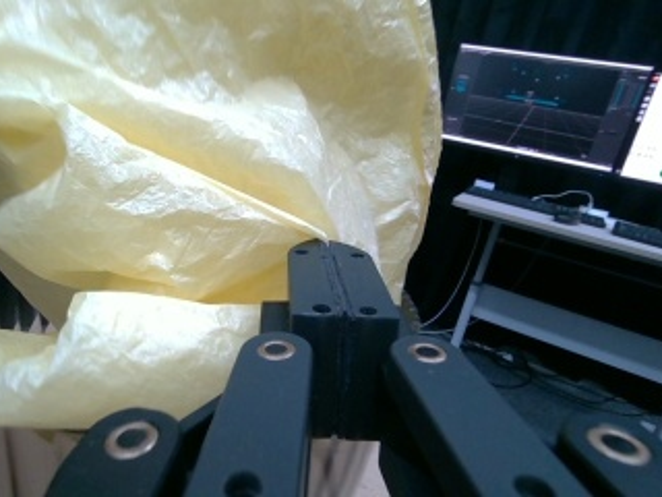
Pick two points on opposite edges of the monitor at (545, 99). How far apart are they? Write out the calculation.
True size: about 33.3 cm
Opposite edges: (535, 156), (554, 56)
Size in pixels = sqrt((554 - 535)^2 + (156 - 56)^2) = 102 px
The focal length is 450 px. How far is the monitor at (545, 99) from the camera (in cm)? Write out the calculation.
Depth = focal length * true size / size in pixels = 450 * 33.3 / 102 = 146.9 cm
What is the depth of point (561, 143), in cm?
154.6
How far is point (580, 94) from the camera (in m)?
1.495
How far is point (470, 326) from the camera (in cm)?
202.6
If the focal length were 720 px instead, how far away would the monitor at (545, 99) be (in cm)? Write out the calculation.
Depth = focal length * true size / size in pixels = 720 * 33.3 / 102 = 235.1 cm
